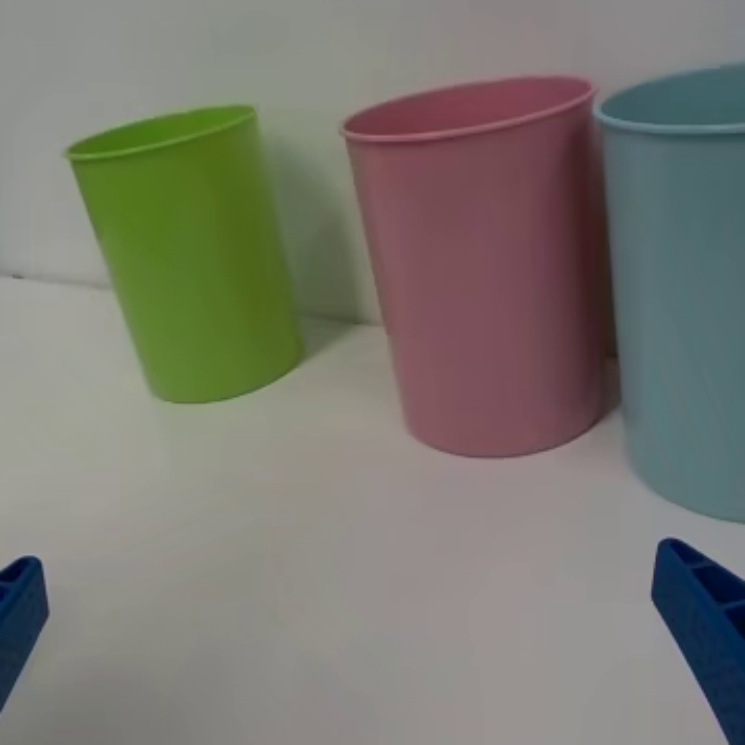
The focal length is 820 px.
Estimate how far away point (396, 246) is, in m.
0.509
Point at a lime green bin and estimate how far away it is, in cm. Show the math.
Location: (188, 236)
Edges: (110, 273), (279, 239)
Span in the image = sqrt((279 - 110)**2 + (273 - 239)**2) = 172 px
True span ~ 14.3 cm
Depth = focal length * true span / span in the image = 820 * 14.3 / 172 = 68.2 cm
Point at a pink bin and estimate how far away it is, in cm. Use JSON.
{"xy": [483, 240], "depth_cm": 47.9}
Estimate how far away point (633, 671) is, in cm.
37.2
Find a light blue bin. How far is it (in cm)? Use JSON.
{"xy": [733, 225], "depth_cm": 36.8}
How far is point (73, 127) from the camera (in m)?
0.922
